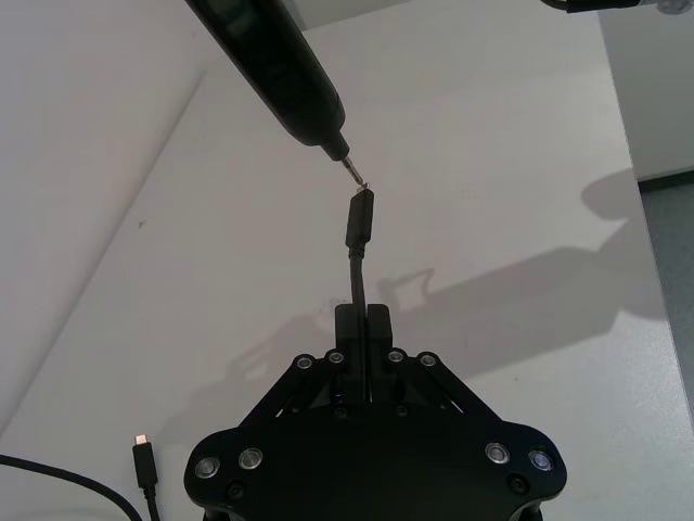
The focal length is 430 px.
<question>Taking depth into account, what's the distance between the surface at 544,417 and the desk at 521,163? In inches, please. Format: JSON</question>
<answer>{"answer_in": 9.4}</answer>
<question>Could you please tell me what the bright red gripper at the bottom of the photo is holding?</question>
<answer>The gripper is black; it's holding a cable.</answer>
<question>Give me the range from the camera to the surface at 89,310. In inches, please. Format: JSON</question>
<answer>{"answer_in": 16.0}</answer>
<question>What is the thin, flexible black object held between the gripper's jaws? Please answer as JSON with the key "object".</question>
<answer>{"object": "cable"}</answer>
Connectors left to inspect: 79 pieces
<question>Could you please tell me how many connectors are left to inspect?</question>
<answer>79 pieces</answer>
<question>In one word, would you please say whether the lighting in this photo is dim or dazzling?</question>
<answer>Dim</answer>
